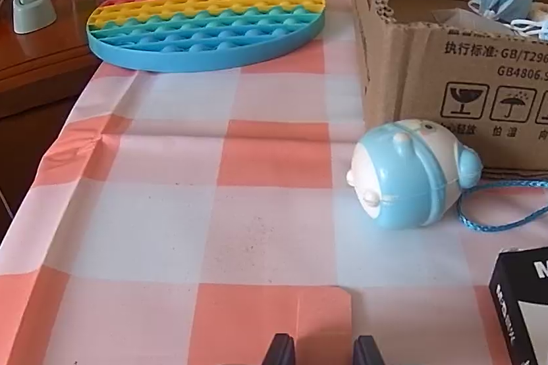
Is the blue round toy narrow enough to be grasped by fingers that can open only to 0.02 m? Format: JSON Answer: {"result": false}
Move the blue round toy, not the camera: which way, horizontally, gets it centred in the image? Format: JSON Answer: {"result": "left"}
